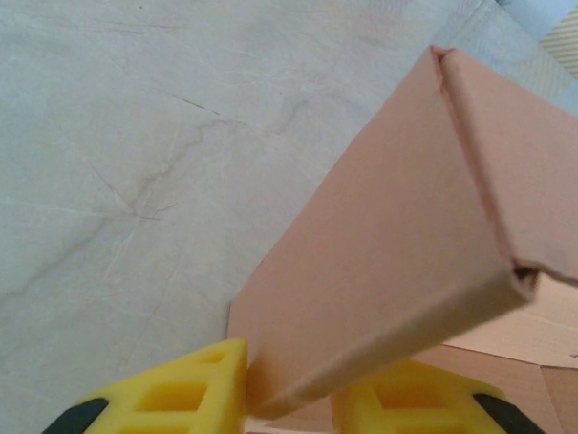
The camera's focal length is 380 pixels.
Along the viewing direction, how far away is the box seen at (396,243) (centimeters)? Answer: 5 centimeters
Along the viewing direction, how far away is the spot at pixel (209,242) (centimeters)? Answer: 14 centimeters
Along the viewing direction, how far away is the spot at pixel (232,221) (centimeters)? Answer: 15 centimeters
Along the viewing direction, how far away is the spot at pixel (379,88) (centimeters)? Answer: 26 centimeters
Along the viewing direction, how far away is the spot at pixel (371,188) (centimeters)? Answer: 7 centimeters
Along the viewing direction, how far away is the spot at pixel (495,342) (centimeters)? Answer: 16 centimeters
